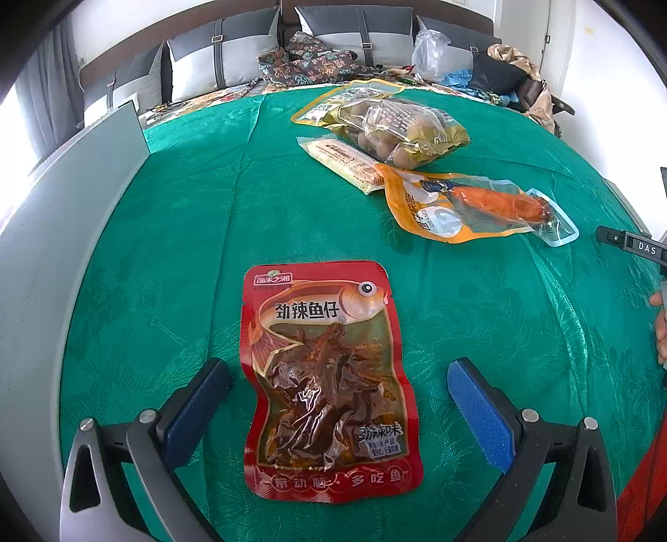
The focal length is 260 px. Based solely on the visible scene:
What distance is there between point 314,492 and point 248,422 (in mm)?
42

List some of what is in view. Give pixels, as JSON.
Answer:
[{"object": "orange-and-clear plastic snack pouch", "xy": [471, 204]}]

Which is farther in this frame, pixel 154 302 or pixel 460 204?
pixel 460 204

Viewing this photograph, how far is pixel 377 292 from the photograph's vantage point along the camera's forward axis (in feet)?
0.433

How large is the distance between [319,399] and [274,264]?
3.26 inches

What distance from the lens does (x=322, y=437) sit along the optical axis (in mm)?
89

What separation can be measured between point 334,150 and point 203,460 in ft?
0.775

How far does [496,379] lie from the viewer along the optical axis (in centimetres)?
10.7

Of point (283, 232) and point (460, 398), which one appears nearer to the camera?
point (460, 398)

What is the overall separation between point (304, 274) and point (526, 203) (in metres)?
0.188

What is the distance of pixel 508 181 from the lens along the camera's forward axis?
20.0 cm

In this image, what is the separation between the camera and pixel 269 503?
3.04 inches

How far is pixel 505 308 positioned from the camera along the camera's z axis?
130mm

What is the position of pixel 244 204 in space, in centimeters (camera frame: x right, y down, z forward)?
(-7.1, -6.3, 18.1)

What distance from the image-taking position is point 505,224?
0.489 feet

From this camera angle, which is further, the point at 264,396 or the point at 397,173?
the point at 397,173

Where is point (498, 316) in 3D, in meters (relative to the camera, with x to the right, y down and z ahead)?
(0.094, 0.017, 0.127)

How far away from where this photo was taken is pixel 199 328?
0.124 metres
